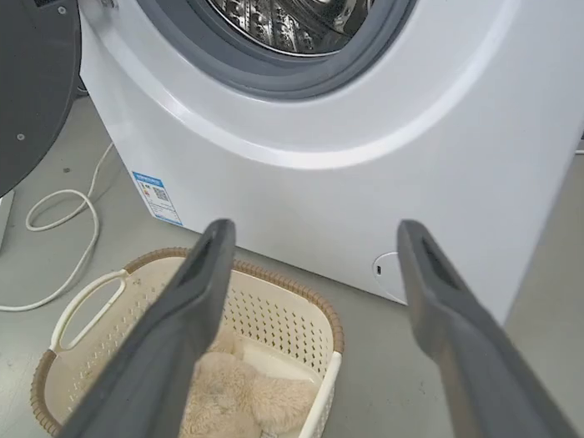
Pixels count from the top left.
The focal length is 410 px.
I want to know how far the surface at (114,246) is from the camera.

That's 30.7 inches.

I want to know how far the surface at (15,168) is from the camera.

That's 19.5 inches.

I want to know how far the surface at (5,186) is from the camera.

That's 19.6 inches.

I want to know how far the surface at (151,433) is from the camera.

That's 2.5 inches.

